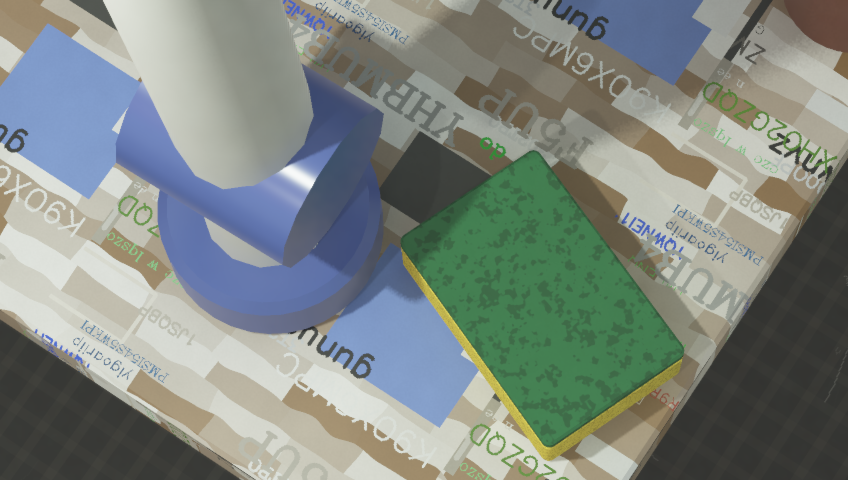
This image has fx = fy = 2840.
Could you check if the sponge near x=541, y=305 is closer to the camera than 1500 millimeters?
Yes.
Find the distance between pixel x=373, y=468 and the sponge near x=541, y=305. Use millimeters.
Roughly 89 millimeters in a straight line.
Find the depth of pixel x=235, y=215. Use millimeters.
958 millimeters or so.
